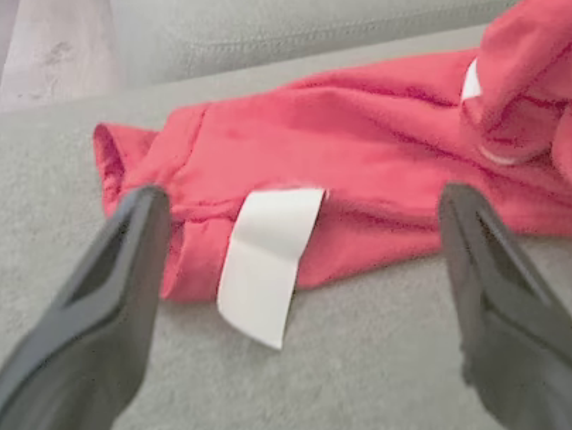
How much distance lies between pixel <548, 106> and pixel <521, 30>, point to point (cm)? ~3.1 centimetres.
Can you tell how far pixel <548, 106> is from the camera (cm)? ~24.0 centimetres.
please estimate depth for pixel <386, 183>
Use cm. ~26.8 centimetres.
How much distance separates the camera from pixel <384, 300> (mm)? ~234 millimetres.
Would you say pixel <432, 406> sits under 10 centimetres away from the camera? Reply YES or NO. NO.
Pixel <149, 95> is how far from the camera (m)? ~0.406 metres.
